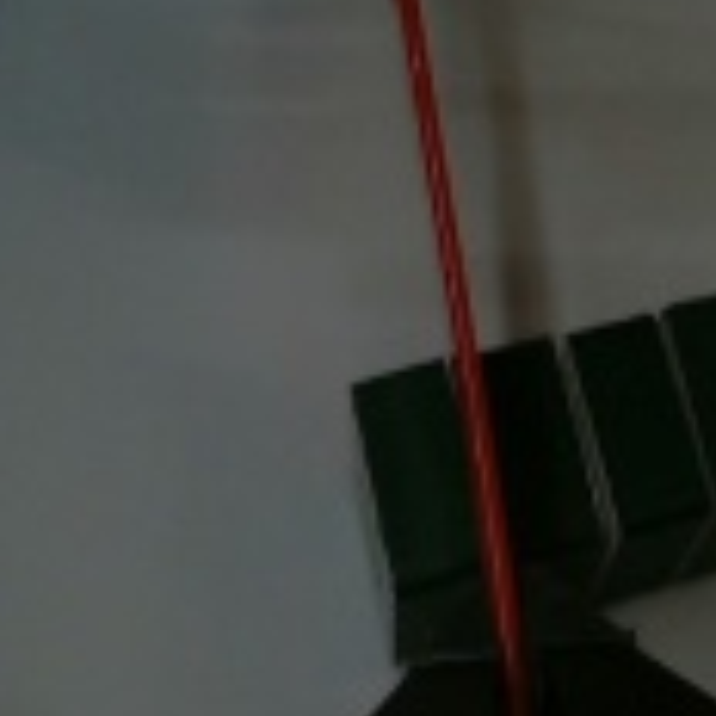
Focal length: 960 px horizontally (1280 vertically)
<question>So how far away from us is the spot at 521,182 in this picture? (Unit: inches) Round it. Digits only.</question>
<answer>10</answer>
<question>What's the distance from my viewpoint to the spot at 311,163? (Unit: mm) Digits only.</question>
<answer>252</answer>
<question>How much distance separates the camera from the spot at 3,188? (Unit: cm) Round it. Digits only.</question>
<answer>25</answer>
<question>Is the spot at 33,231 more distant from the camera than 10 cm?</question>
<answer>Yes</answer>
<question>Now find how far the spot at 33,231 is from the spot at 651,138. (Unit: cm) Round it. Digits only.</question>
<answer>16</answer>
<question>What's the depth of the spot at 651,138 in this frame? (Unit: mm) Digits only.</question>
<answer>253</answer>
